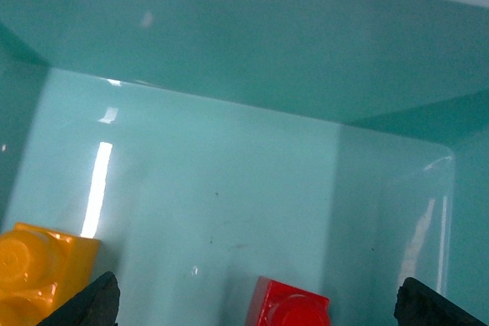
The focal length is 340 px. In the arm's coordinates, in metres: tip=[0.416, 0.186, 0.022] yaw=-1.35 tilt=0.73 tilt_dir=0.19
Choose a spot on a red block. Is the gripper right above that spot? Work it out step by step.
Red block: pixel (290, 318)
Where the gripper would land: (236, 283)
Error right in the image ≈ 0.020 m
Error up in the image ≈ -0.014 m
Image right, in the arm's axes = (cos(yaw), sin(yaw)) = (cos(-1.35), sin(-1.35)) = (0.219, -0.976)
Image up, in the arm's axes = (-sin(yaw), cos(yaw)) = (0.976, 0.219)
Move = error right * image right + error up * image up = 0.020 * (0.219, -0.976) + (-0.014) * (0.976, 0.219) = (-0.009, -0.023) m
Target = tip + move = (0.416, 0.186) + (-0.009, -0.023) = (0.407, 0.163) m
Length of the move = sqrt((-0.009)^2 + (-0.023)^2) = 0.025 m
Lined up (within 0.02 m)? 0.025 >= 0.02, so no
